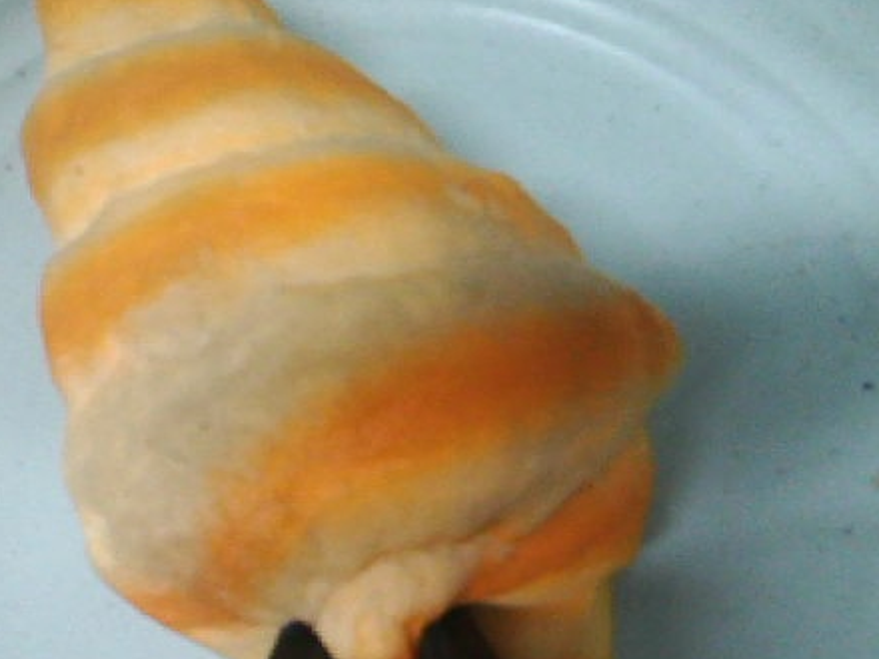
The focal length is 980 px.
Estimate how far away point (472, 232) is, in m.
0.117
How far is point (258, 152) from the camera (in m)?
0.122
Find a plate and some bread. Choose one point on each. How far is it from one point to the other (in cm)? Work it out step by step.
Plate: pixel (768, 140), depth: about 16.1 cm
Bread: pixel (360, 390), depth: about 10.2 cm
Difference in the image plane: about 7.8 cm
Depth difference = 16.1 - 10.2 = 5.9 cm
Straight-line distance = sqrt(difference in the image plane^2 + depth difference^2) = sqrt(7.8^2 + 5.9^2) = 9.8 cm
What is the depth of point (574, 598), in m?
0.119
